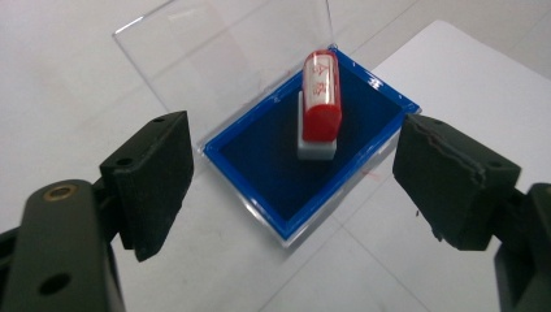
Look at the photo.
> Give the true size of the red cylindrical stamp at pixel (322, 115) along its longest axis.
50 mm.
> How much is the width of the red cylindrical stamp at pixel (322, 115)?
19 mm.
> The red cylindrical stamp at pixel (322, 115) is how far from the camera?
143 mm.
